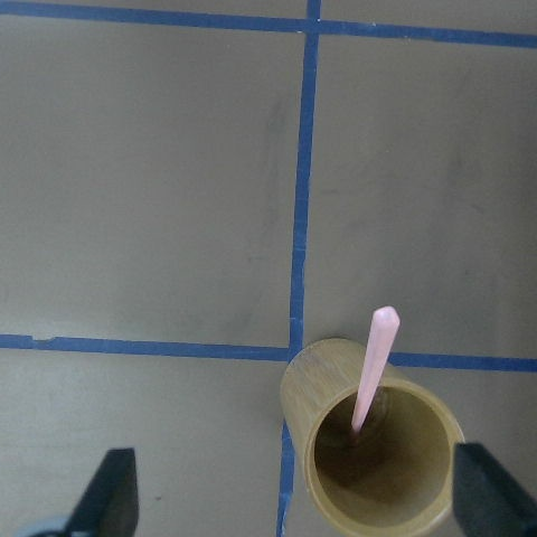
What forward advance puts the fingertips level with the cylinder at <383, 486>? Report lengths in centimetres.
13.3
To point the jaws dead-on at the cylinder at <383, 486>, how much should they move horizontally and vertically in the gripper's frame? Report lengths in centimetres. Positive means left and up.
-6.3, -8.4
